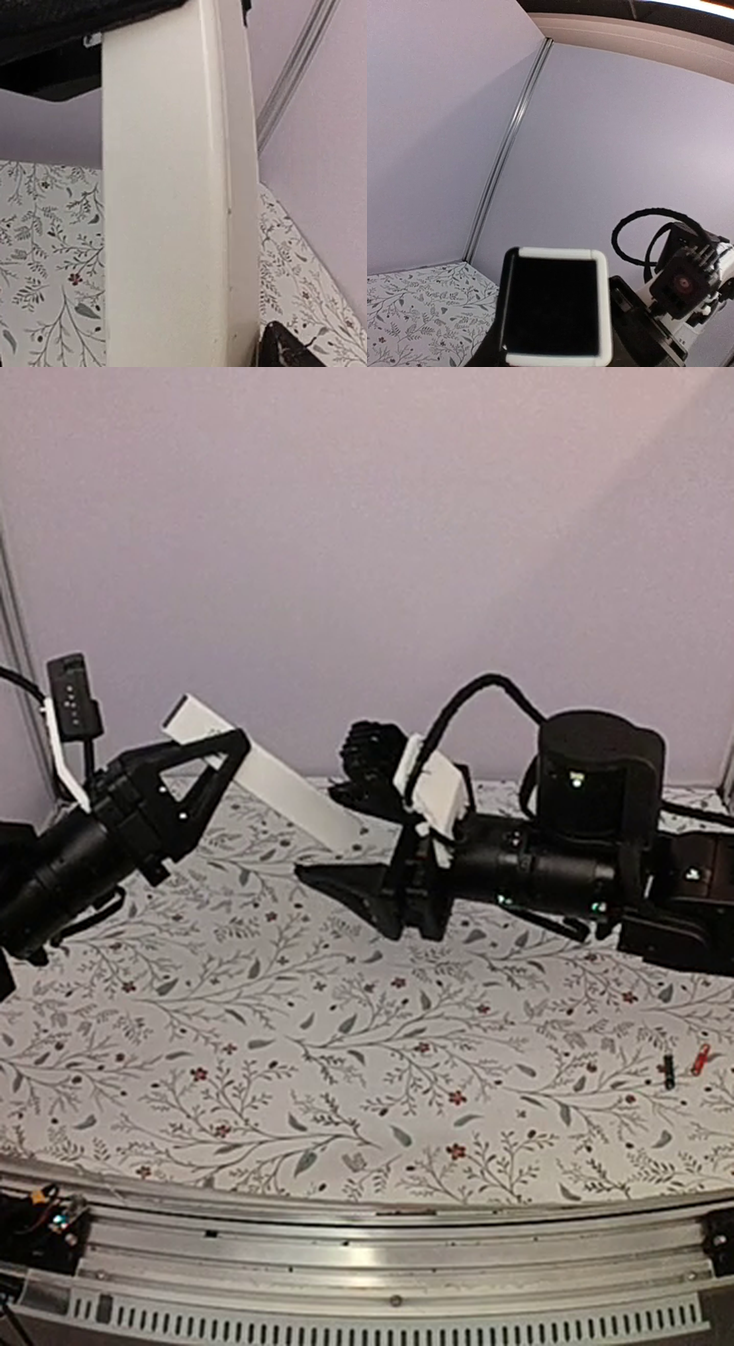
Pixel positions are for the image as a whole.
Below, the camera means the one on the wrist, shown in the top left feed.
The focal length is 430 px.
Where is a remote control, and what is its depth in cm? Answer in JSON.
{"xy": [178, 194], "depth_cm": 8.3}
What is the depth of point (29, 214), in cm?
59.1
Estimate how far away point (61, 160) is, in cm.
76.6
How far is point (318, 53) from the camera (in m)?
0.76
